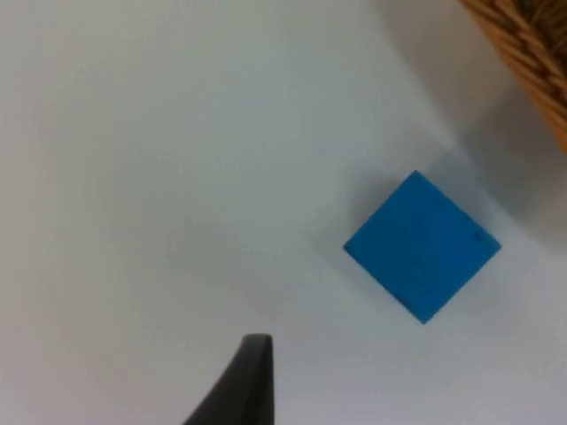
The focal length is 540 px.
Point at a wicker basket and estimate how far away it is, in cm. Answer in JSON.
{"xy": [526, 30], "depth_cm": 22.1}
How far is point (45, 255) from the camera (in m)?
0.335
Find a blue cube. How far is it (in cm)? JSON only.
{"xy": [420, 245], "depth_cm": 23.9}
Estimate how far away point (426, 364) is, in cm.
28.2
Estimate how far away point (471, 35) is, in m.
0.287
